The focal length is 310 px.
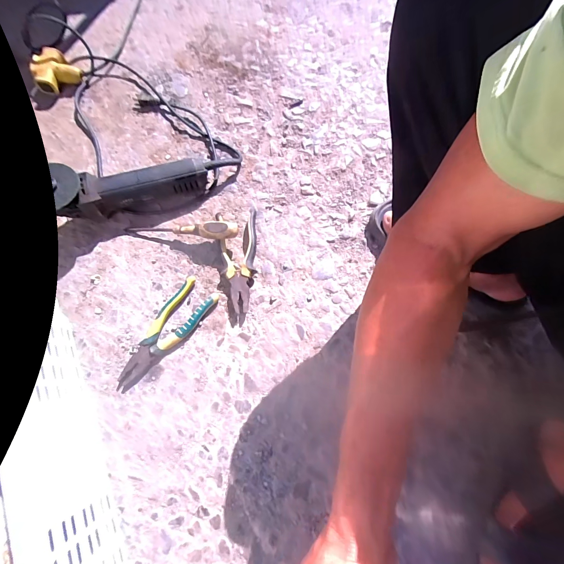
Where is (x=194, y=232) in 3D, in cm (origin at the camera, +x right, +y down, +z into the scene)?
(-15.6, -8.9, 55.1)

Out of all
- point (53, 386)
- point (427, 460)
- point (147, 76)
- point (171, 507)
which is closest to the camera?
point (53, 386)

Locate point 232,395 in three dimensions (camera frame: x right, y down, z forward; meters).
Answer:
(-0.079, 0.181, 0.492)

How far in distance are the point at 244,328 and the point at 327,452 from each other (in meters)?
0.232

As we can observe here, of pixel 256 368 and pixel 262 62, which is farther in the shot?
pixel 262 62

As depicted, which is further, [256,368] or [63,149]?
[63,149]

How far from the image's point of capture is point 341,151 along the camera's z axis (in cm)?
64.0

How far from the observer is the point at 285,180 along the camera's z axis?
62.3cm

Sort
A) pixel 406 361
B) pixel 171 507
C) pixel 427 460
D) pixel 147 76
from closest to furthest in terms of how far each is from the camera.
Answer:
pixel 406 361 < pixel 171 507 < pixel 427 460 < pixel 147 76

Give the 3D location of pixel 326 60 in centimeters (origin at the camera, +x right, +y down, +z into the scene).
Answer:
(10.6, -52.5, 73.2)

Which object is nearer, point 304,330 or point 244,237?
point 304,330

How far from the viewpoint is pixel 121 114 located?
2.210 ft

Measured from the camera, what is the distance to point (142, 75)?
0.716 m

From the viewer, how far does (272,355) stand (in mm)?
510

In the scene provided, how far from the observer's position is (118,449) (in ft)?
1.527

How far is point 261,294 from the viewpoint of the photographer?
21.51 inches

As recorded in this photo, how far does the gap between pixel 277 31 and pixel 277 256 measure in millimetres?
627

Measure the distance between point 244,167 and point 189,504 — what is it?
590 mm

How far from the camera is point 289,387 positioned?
0.495 meters

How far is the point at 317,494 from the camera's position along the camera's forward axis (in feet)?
1.490

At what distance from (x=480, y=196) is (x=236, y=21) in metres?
0.869

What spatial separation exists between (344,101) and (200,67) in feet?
1.157

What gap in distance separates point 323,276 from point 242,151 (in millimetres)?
321
